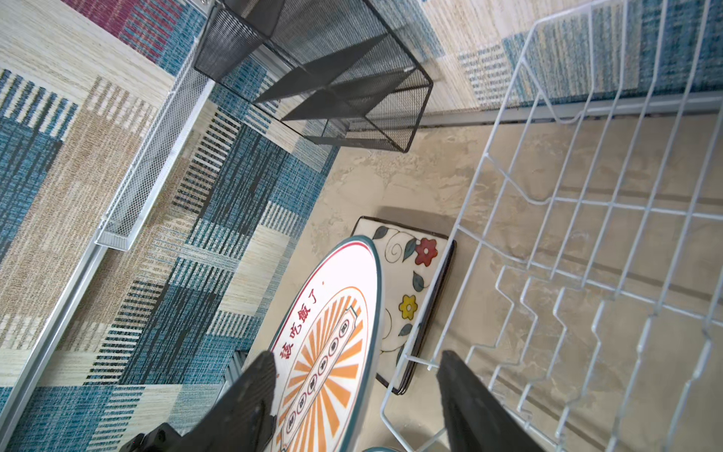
**Question:** Hey, is the hand aimed at the top round plate @ (325, 344) to within about 4 cm? Yes or no?
**Answer:** no

**Question:** Figure out the distance from the fingertips to the dish rack @ (563, 278). Use cm. A rough figure will do.
**Answer:** I'd put it at 31 cm.

